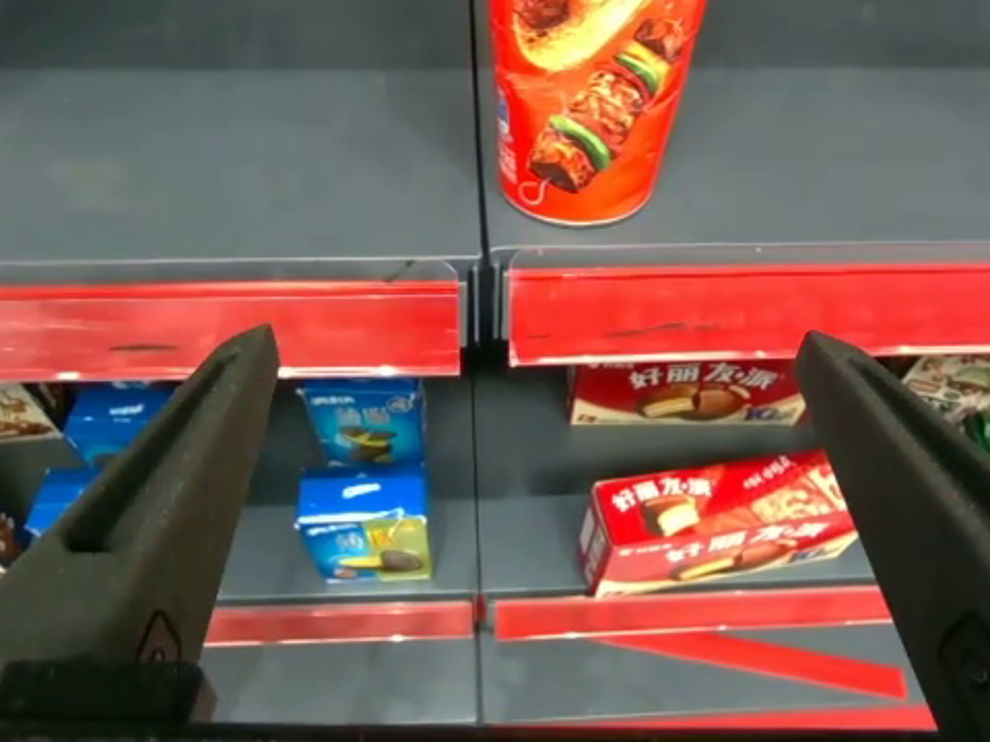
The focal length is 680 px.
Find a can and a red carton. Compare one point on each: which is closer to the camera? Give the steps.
Can: at (590, 54), depth ≈ 21.7 cm
Red carton: at (687, 526), depth ≈ 51.1 cm
Compare the depths: 21.7 < 51.1
Closer: can
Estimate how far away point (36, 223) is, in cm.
27.1
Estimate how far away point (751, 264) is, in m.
0.264
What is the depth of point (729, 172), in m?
0.289
